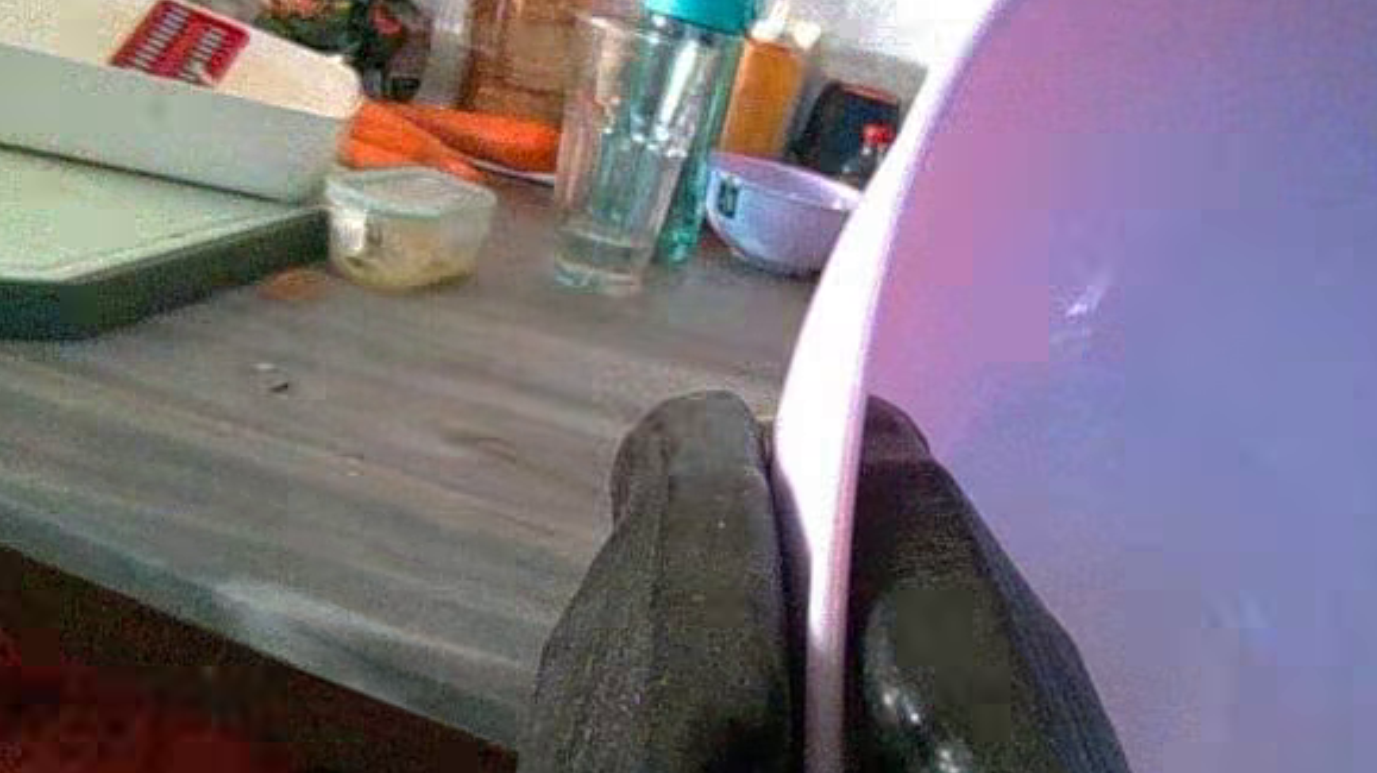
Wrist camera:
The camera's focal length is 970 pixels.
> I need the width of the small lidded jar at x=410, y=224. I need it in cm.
Somewhere near 7.9 centimetres.
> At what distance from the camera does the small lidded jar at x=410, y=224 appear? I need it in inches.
Roughly 17.9 inches.
